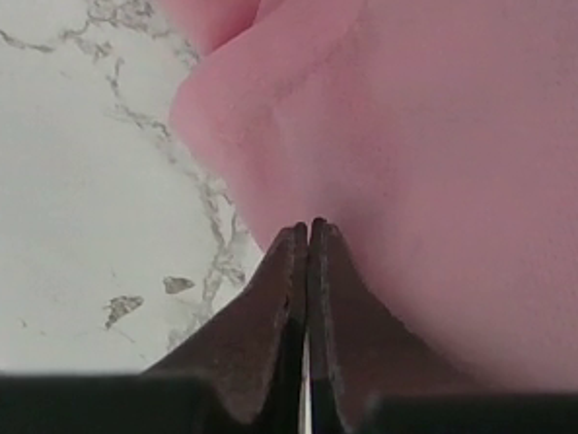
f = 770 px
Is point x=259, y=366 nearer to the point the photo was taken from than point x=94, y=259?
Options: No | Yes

Yes

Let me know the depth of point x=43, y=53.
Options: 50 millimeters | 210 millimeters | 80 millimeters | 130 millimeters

210 millimeters

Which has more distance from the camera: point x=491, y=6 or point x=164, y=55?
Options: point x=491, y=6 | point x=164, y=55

point x=164, y=55

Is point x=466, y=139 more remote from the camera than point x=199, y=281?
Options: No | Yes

No

